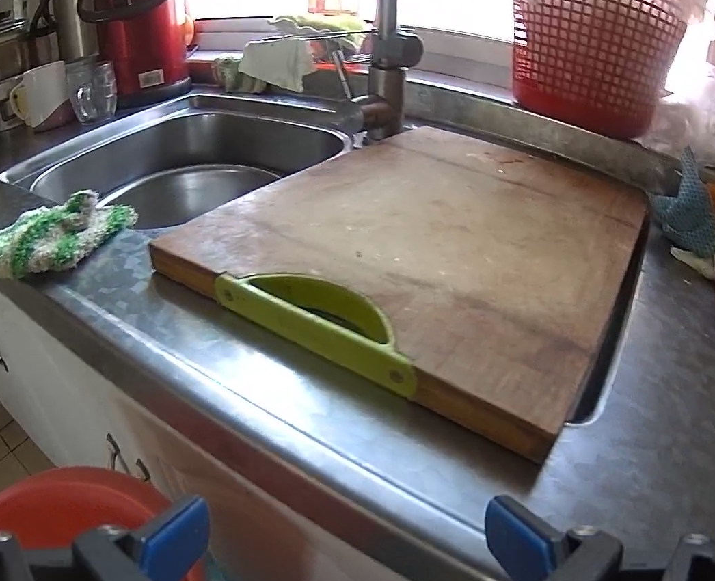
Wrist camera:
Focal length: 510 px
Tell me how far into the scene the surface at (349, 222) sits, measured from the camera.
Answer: 33.3 centimeters
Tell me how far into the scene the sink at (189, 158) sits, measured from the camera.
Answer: 69.9 centimeters
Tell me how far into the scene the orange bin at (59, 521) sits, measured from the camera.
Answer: 28.4 centimeters
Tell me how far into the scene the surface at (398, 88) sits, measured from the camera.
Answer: 51.9 centimeters
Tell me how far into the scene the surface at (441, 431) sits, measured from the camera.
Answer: 21.3 centimeters
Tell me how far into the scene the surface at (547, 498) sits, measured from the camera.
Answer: 18.5 centimeters
